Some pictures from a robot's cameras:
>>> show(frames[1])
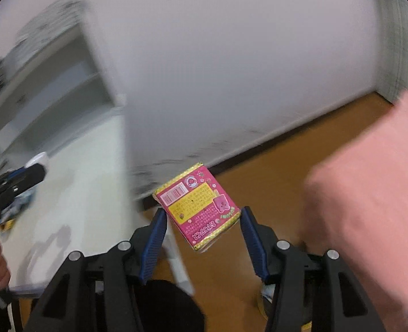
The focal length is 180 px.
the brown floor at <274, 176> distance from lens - 99 cm
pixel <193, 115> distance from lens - 79 cm
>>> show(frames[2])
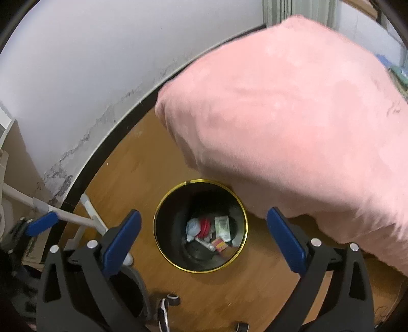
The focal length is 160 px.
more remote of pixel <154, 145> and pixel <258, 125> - pixel <154, 145>
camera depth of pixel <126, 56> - 64 cm
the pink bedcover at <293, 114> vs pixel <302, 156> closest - pixel <302, 156>
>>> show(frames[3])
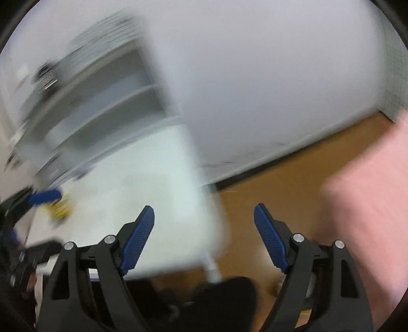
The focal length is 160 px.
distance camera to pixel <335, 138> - 108 cm
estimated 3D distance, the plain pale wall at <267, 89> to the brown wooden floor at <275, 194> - 64 cm
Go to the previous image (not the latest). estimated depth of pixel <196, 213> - 64 cm
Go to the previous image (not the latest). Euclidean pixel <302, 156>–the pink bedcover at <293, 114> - 10 cm
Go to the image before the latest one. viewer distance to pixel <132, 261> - 59 cm
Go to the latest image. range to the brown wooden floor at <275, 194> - 94 cm
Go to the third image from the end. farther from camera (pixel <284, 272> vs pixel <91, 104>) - pixel <91, 104>
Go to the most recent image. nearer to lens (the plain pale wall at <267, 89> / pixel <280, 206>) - the plain pale wall at <267, 89>
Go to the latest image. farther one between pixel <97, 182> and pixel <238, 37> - pixel <238, 37>
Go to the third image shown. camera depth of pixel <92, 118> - 52 cm
